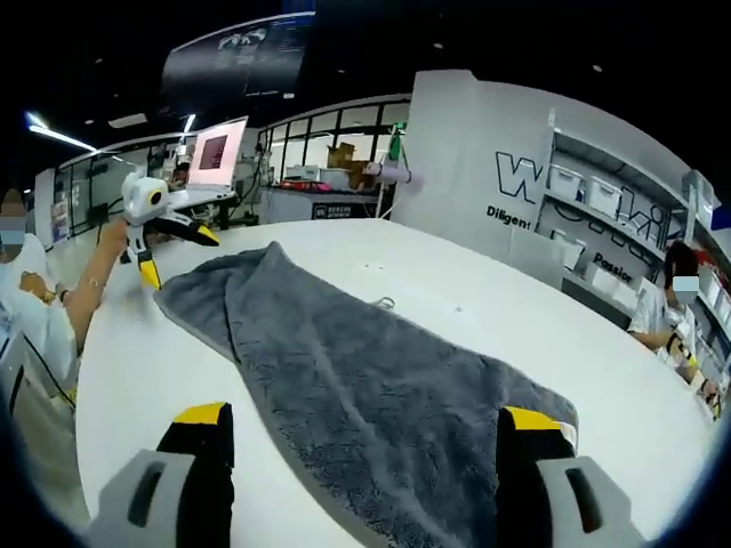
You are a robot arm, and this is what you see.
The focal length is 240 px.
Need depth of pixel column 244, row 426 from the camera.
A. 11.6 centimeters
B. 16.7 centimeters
B
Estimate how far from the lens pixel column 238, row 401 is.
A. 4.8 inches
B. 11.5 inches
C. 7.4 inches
C
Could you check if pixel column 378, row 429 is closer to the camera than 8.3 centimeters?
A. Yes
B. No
B
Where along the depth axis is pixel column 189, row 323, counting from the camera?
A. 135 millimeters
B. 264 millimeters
B
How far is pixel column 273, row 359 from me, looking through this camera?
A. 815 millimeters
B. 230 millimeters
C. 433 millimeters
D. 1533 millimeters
B
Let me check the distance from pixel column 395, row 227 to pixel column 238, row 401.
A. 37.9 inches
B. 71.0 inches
A
